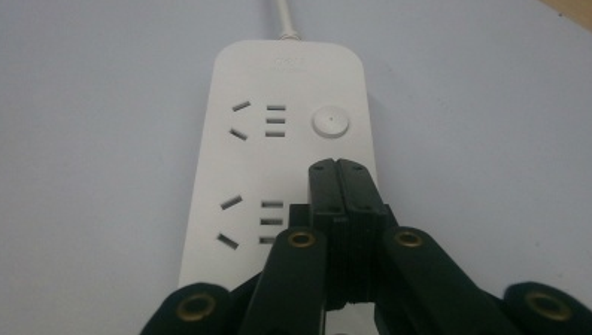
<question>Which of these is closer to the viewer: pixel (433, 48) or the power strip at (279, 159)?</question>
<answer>power strip at (279, 159)</answer>
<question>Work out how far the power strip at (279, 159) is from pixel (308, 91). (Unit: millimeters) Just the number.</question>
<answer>36</answer>
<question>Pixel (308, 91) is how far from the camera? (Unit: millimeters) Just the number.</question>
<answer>139</answer>
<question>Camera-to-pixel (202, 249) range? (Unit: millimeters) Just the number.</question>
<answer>107</answer>
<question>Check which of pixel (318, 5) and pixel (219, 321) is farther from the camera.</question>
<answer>pixel (318, 5)</answer>
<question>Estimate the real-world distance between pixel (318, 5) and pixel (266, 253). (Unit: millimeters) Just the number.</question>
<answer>176</answer>
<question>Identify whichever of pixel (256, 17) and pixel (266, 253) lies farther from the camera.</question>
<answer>pixel (256, 17)</answer>
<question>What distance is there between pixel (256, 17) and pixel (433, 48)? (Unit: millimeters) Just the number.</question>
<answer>114</answer>
